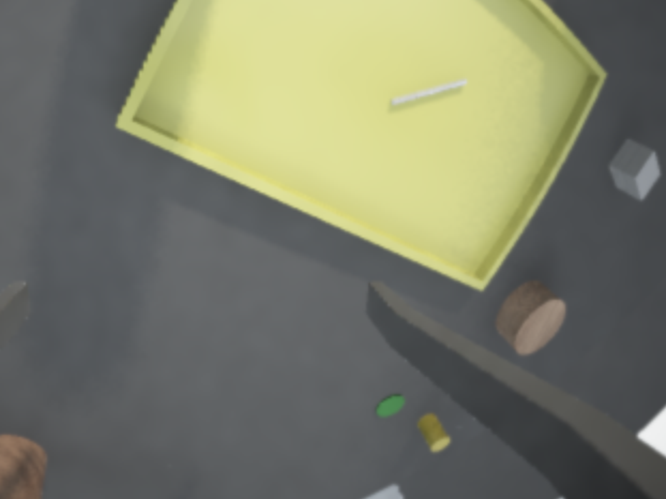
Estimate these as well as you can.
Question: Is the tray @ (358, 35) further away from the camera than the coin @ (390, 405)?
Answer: No.

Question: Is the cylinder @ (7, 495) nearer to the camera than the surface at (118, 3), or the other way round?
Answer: surface at (118, 3)

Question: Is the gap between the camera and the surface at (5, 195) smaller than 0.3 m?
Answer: Yes.

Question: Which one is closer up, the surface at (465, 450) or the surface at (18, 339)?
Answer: surface at (18, 339)

